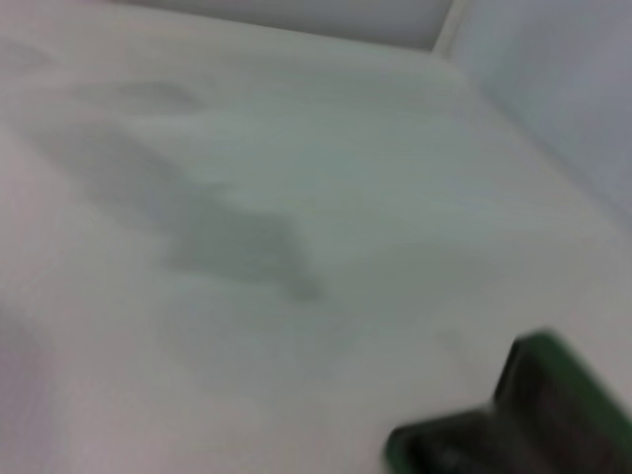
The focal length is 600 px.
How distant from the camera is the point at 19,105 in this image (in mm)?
416

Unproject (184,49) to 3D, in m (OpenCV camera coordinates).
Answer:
(-0.128, -0.175, 0.558)

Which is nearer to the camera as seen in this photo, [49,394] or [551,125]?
[49,394]

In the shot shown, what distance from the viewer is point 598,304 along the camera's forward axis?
1.466 feet

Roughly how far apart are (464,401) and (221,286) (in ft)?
0.492

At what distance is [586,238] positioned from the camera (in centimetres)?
51.7

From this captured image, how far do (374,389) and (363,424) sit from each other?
2.3cm

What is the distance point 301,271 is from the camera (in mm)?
375

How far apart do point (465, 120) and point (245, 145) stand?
287 mm

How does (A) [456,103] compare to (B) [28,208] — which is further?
(A) [456,103]

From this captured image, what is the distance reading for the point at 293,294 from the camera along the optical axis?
35.6 centimetres

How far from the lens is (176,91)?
0.495 metres

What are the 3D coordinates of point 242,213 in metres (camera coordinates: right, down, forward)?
(-0.053, -0.017, 0.399)

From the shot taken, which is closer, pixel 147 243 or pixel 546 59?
pixel 147 243

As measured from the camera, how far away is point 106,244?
33.6 cm

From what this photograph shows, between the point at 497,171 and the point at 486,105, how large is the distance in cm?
13.6

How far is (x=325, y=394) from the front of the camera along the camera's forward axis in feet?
1.006
